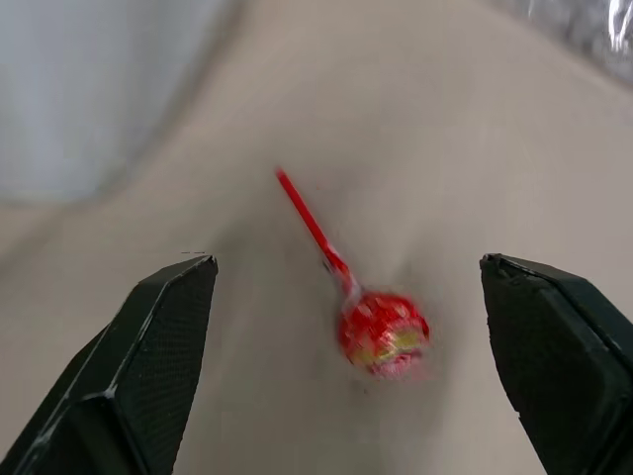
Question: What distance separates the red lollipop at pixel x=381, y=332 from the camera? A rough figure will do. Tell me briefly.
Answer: Maybe 115 mm.

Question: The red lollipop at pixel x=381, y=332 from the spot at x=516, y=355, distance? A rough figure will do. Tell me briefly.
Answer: ~41 mm

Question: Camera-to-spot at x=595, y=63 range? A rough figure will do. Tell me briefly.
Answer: That's 224 mm.

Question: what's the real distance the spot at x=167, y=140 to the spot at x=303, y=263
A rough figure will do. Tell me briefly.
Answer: Somewhere around 66 mm.

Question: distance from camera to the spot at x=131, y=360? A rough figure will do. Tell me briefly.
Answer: Maybe 59 mm.

